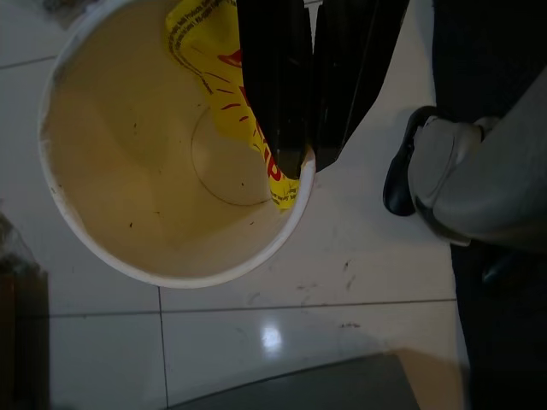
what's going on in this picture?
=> A black gripper is at the rim of a white round container with a yellow wrapper inside it, seen from above a tiled floor.
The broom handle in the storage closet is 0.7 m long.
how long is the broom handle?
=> The broom handle is 0.7 m long.
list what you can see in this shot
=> A white round container, a yellow wrapper with red print, black gripper jaws, a tiled floor, and a grey and black object on the right.
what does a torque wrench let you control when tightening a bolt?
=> The amount of torque applied.
What's the camera depth reading for pixel x=85, y=25, in centimeters? Leave out the unit.
=> 8.8
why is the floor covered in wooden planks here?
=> It isn't, the floor is pale tiles.
checking depth order, the yellow printed wrapper seen at x=217, y=60 or the white paper cup seen at x=128, y=162 nearer the camera?
=> yellow printed wrapper
